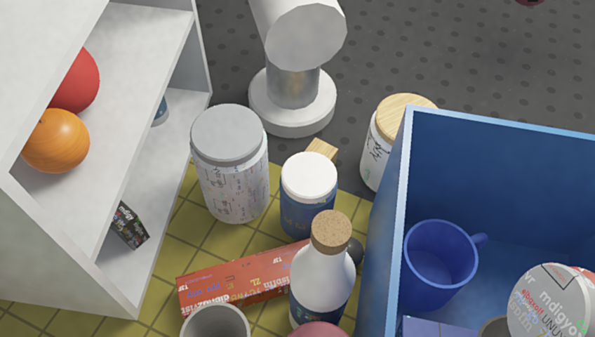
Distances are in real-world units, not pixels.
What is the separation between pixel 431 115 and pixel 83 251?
0.333m

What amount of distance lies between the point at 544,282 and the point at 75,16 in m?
0.399

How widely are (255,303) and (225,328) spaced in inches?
2.26

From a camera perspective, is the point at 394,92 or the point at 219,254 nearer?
the point at 219,254

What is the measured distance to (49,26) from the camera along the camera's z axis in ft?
1.098

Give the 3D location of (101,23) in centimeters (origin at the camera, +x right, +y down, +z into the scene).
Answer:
(-24.1, -17.8, 56.0)

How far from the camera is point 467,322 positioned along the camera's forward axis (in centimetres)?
52.7

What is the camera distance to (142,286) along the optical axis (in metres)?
0.534

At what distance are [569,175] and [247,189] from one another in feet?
1.099

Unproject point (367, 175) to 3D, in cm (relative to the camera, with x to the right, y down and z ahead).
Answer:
(9.4, 0.9, 61.0)

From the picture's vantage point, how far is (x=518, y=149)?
17.02 inches

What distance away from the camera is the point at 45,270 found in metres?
0.406

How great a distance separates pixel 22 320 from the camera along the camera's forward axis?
1.706ft

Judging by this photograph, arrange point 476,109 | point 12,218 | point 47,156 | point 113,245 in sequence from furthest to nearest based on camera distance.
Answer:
point 476,109, point 113,245, point 47,156, point 12,218

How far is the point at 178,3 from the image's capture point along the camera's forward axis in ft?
1.866

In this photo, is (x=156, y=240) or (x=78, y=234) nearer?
(x=78, y=234)

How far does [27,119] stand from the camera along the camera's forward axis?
289mm
